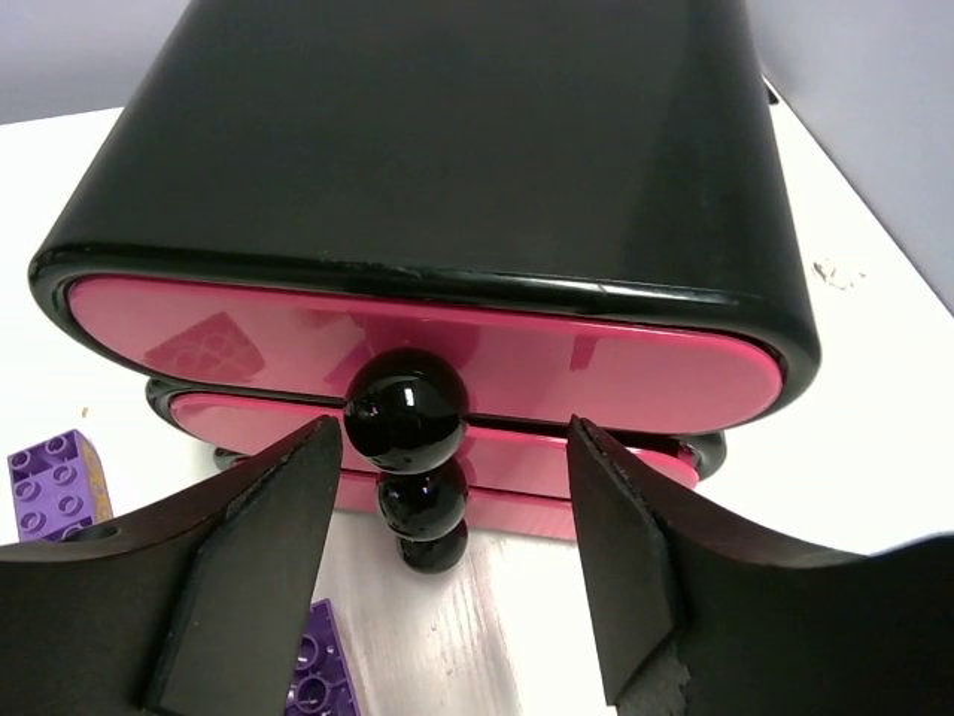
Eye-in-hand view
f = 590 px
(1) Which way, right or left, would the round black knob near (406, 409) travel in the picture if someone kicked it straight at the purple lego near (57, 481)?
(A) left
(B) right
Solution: (A)
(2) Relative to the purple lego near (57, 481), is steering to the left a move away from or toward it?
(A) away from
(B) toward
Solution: (B)
